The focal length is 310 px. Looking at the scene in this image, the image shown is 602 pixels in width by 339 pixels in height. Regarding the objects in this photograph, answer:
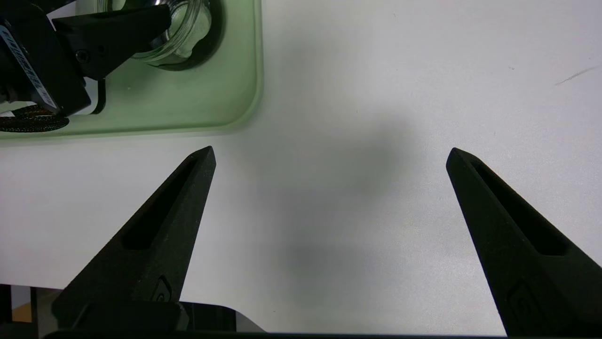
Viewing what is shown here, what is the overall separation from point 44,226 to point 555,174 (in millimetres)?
424

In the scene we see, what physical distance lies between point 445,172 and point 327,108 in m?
0.092

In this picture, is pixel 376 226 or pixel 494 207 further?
pixel 376 226

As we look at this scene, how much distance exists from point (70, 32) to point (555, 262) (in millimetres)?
215

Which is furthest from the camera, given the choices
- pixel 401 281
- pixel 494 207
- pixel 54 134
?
pixel 54 134

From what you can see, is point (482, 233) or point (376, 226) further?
point (376, 226)

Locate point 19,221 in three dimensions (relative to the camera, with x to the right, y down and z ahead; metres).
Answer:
(-0.283, 0.049, 0.301)

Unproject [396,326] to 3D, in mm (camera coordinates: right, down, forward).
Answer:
(67, 111, 217)

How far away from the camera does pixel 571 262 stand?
0.067 meters

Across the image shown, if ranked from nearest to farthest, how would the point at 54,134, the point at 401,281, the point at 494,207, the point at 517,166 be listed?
the point at 494,207 < the point at 517,166 < the point at 401,281 < the point at 54,134

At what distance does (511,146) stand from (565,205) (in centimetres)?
4.8

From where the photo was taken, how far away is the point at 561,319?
0.194 feet

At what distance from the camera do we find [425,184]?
0.207 m

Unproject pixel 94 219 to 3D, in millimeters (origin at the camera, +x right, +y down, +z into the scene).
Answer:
(-191, 44, 277)

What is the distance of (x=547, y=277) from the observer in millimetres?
63

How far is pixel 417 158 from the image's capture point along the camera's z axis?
0.681 ft

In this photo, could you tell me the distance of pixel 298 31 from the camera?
0.223 metres

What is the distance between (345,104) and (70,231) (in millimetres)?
279

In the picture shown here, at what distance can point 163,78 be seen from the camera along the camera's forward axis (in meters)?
0.250

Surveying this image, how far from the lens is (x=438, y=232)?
8.14 inches

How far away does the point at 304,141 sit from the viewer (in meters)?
0.226

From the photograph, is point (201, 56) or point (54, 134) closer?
point (201, 56)
